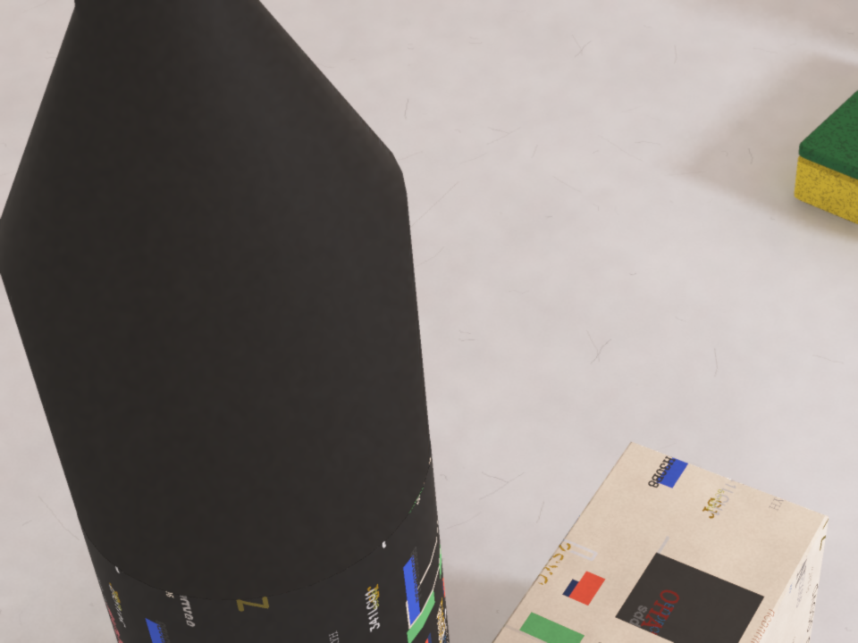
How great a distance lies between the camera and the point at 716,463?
599 millimetres

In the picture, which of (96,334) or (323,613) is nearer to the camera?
(96,334)

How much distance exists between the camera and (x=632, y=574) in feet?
1.53

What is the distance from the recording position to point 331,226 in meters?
0.33

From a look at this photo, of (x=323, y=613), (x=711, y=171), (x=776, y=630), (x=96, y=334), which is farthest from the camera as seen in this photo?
(x=711, y=171)

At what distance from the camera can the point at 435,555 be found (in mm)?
417

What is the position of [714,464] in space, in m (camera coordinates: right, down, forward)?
(0.104, 0.052, 0.598)

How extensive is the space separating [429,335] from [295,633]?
0.941ft

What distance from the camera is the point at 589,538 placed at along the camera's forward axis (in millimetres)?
478

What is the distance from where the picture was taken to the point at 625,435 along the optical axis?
0.61 metres

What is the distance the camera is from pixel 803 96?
2.500ft

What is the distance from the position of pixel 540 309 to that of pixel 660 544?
205mm

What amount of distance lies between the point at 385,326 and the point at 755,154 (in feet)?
1.39

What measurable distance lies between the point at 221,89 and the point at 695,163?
45.1 cm

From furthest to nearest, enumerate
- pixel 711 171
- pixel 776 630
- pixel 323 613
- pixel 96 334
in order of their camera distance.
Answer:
pixel 711 171, pixel 776 630, pixel 323 613, pixel 96 334

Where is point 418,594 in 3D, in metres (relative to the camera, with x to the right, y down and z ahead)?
(-0.003, 0.068, 0.407)

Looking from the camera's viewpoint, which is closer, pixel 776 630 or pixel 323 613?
pixel 323 613

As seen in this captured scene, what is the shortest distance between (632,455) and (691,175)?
0.830 ft

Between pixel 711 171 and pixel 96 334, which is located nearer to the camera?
pixel 96 334

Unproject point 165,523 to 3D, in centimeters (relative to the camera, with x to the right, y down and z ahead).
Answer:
(-5.7, 4.4, 35.6)

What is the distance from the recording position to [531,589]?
46.6 centimetres

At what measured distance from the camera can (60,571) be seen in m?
0.58

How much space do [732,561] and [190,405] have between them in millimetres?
200
